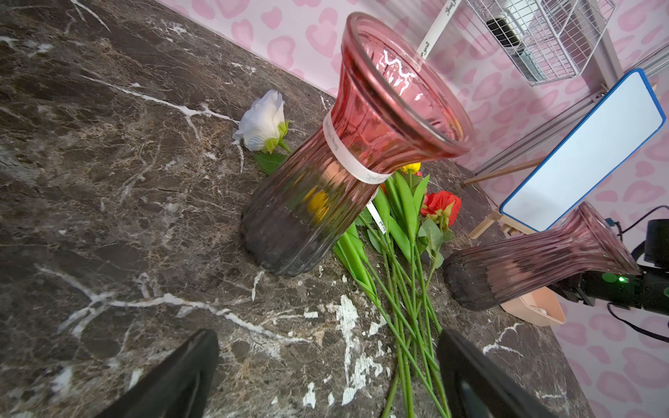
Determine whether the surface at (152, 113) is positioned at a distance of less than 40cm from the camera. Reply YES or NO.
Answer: YES.
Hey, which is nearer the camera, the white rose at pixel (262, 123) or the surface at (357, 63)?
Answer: The surface at (357, 63).
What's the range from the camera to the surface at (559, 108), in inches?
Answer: 26.8in.
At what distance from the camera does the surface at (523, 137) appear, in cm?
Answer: 75.5cm.
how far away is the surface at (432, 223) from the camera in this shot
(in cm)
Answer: 43.4cm.
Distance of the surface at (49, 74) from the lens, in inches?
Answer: 9.3in.
